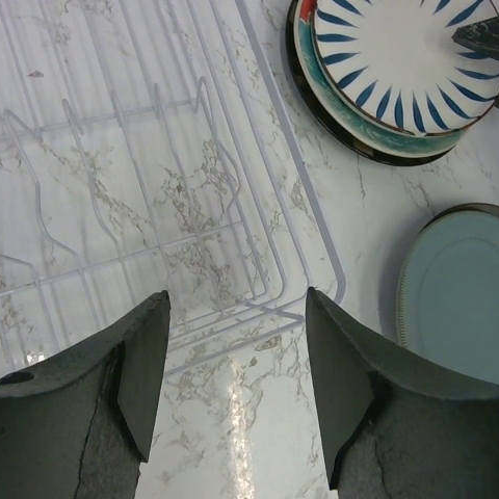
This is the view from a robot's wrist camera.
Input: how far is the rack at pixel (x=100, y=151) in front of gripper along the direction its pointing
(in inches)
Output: Close to 7.7 inches.
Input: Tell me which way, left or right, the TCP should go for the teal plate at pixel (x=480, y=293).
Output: Right.
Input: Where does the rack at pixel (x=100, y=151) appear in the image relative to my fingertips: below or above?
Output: The rack at pixel (x=100, y=151) appears above the fingertips in the image.
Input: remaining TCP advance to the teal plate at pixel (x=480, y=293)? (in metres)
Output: About 0.145 metres.
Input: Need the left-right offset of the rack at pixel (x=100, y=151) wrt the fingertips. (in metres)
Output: Estimate: 0.114 metres left.
